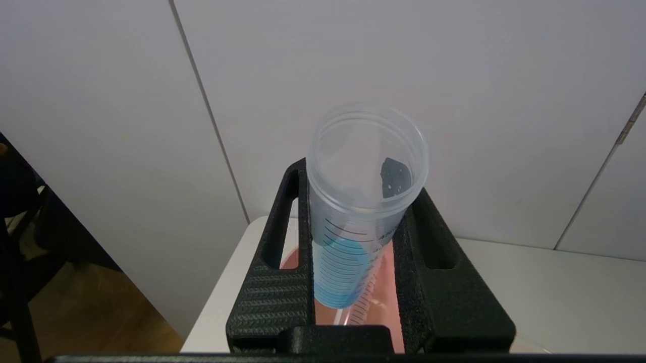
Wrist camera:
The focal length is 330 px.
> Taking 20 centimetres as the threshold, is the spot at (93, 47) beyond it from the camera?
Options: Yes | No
Yes
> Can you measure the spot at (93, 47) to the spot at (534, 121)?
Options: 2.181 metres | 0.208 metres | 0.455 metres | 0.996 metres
0.455 metres
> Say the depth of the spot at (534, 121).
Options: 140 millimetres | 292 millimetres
292 millimetres
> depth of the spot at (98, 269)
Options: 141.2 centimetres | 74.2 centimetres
141.2 centimetres
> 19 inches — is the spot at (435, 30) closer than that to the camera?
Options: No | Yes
Yes
